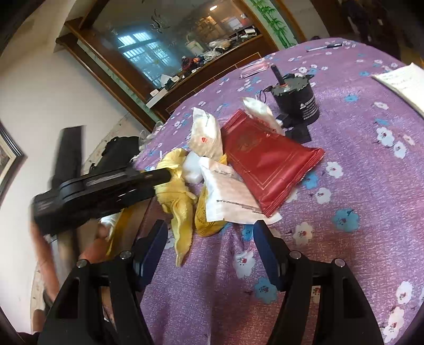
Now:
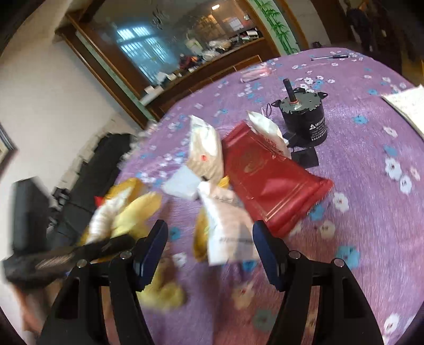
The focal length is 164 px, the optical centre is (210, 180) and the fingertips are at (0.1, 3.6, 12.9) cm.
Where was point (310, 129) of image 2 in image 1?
[301, 109]
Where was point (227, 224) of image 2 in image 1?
[225, 189]
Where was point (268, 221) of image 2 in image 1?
[264, 190]
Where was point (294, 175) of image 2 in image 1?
[286, 148]
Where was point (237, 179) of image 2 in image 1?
[235, 157]
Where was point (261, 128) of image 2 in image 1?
[254, 110]
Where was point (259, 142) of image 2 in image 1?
[255, 125]
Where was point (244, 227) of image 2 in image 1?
[241, 195]
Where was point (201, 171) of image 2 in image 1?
[202, 152]
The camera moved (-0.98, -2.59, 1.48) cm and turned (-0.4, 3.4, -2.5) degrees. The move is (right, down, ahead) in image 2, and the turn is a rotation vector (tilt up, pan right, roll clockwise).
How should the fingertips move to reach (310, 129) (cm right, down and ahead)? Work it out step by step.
Match in image 1: (301, 109)
Lens distortion: large, but it has little effect on this depth
Corrected for the turn = (301, 109) rotated by (0.4, -3.4, 2.5) degrees = (292, 114)
Parallax in x = 292 - 310 = -18 px
Pixels from centre = 292 - 210 = 82 px
Depth = (focal length * move right - pixels from centre * move ahead) / parallax = (164 * (-0.98) - 82 * 1.48) / (-18) = (-160.72 - 121.36) / (-18) = -282.08 / (-18) = 15.7 cm
Right of the camera ≈ 11.6 cm
Down from the camera ≈ -5.8 cm
Offset = (right, down, depth) - fingertips = (11.6, -5.8, 15.7) - (0.1, 3.6, 12.9) = (11.5, -9.4, 2.8) cm
If I closed now, would that point be between the fingertips? no
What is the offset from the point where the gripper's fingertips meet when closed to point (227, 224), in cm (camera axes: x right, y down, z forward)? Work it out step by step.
Match in image 1: (225, 189)
Lens distortion: small
Corrected for the turn = (225, 189) rotated by (0.4, -3.4, 2.5) degrees = (215, 188)
Parallax in y = 188 - 224 = -36 px
Pixels from centre = 188 - 180 = 8 px
Depth = (focal length * move down - pixels from centre * move ahead) / parallax = (164 * (-2.59) - 8 * 1.48) / (-36) = (-424.76 - 11.84) / (-36) = -436.6 / (-36) = 12.1 cm
Right of the camera ≈ 1.3 cm
Down from the camera ≈ 3.4 cm
Offset = (right, down, depth) - fingertips = (1.3, 3.4, 12.1) - (0.1, 3.6, 12.9) = (1.2, -0.2, -0.8) cm
If I closed now, would that point be between the fingertips? yes
